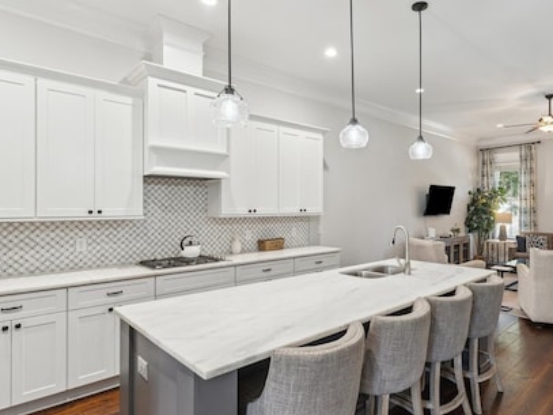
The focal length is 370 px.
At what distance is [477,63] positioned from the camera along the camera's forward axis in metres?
4.17

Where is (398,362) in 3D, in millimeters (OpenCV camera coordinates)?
(613, 770, 1747)

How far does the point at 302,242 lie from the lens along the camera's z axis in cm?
507

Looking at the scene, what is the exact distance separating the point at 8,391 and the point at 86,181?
1569 mm

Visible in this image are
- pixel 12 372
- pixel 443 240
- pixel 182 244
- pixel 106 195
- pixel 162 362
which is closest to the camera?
pixel 162 362

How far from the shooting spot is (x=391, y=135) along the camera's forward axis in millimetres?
6351

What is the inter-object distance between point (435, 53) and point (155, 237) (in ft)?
11.8

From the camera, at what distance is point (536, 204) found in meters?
7.61

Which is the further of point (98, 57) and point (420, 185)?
point (420, 185)

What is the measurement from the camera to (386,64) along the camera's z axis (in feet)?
14.3

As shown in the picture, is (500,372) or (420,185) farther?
(420,185)

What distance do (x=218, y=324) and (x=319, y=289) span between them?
886mm

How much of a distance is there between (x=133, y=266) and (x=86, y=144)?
1146 millimetres

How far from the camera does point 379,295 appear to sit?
90.1 inches

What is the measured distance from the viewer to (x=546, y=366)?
3.07 meters

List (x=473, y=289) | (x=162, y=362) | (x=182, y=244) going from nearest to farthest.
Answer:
(x=162, y=362) < (x=473, y=289) < (x=182, y=244)

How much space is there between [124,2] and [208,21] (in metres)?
0.67

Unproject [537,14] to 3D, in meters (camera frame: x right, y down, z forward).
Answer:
(2.35, -1.73, 3.04)

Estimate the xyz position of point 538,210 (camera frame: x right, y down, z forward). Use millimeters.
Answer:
(5944, 61, 7584)

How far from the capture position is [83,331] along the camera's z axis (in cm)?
300

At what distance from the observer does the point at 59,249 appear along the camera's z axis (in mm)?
3396

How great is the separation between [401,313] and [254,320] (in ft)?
3.67

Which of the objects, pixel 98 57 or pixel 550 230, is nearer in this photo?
pixel 98 57
